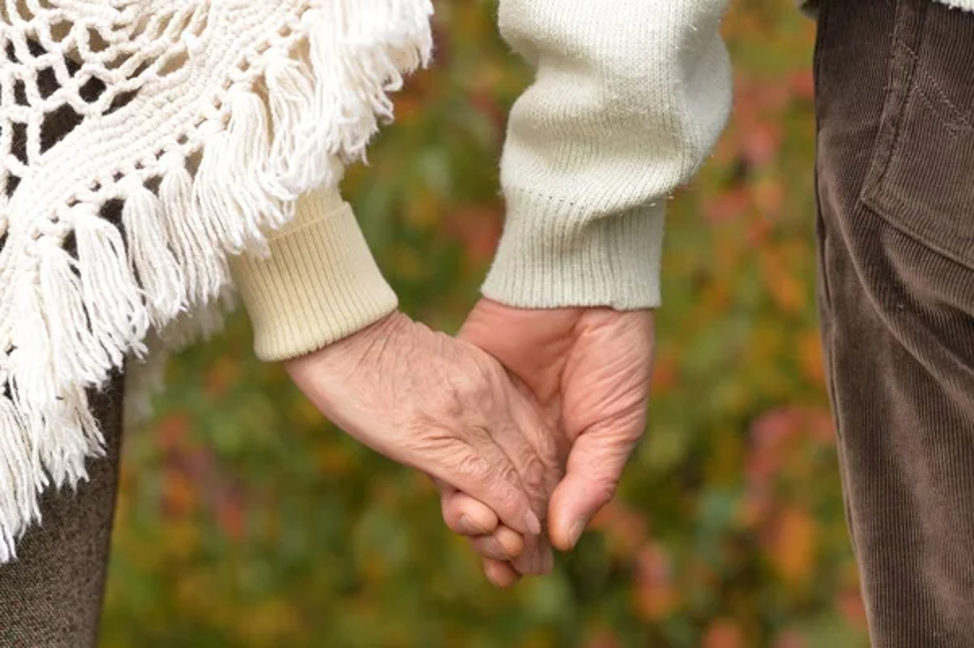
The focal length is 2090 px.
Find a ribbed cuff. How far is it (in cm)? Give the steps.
Location: (577, 255)
Edges: (497, 255), (659, 257)
Size in pixels = √((659 − 497)² + (257 − 255)²) = 162 px
Physical size ≈ 8.6 cm
Distance = focal length × physical size ÷ size in pixels = 2090 × 8.6 ÷ 162 = 111.0 cm
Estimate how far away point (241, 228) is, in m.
0.98
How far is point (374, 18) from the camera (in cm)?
97.0
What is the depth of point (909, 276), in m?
0.99
